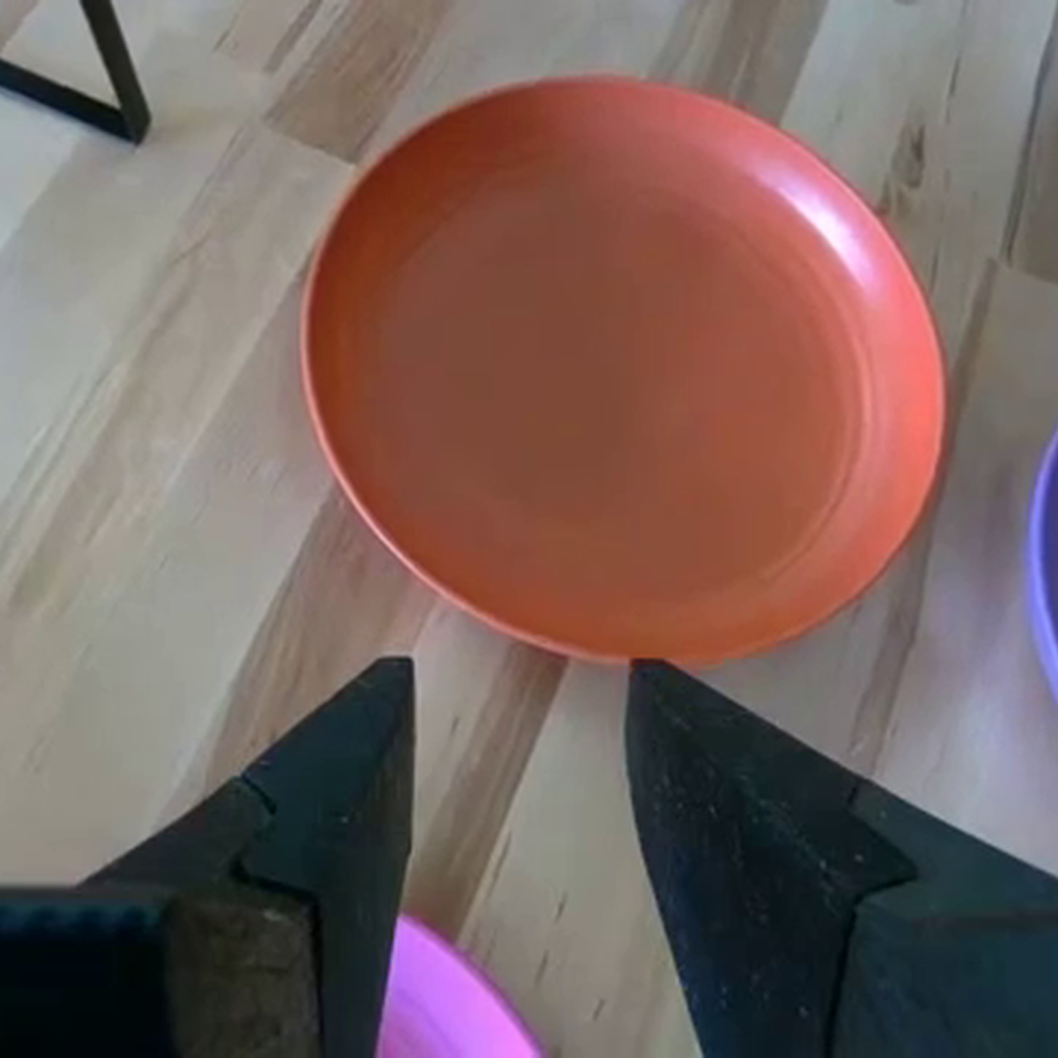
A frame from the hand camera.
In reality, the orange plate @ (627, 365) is 19.8 cm wide.
